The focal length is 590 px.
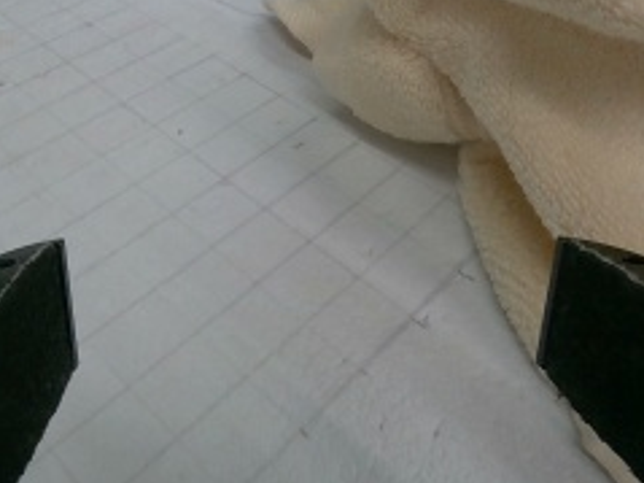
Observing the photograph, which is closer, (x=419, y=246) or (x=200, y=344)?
(x=200, y=344)

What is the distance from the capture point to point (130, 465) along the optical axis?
0.13m

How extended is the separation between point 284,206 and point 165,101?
0.07m

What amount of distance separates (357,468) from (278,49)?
17.8 centimetres

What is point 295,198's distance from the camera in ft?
0.64

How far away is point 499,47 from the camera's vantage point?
0.537 ft

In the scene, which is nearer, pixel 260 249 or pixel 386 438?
pixel 386 438

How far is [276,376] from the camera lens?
15.3 centimetres

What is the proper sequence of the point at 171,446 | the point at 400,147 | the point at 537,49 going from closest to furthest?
the point at 171,446
the point at 537,49
the point at 400,147

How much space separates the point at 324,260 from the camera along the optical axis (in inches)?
7.10

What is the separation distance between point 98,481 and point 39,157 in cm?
11.8

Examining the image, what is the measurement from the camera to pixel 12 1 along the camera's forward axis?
26.1cm

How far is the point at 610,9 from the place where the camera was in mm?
134

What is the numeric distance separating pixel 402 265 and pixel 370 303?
0.061ft

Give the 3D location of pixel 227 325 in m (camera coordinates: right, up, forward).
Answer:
(-0.027, -0.023, 0.161)

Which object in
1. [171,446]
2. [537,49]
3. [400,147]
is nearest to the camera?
[171,446]

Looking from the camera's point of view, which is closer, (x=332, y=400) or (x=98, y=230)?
(x=332, y=400)

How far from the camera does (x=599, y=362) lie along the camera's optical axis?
9.2 cm

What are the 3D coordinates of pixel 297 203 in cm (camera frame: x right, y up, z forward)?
(-0.9, 1.2, 19.4)

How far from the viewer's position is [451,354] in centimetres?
16.4

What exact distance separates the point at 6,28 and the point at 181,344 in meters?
0.18

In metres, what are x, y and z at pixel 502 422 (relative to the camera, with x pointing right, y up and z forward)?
(0.044, -0.045, 0.153)

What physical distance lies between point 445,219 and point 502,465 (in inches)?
3.14
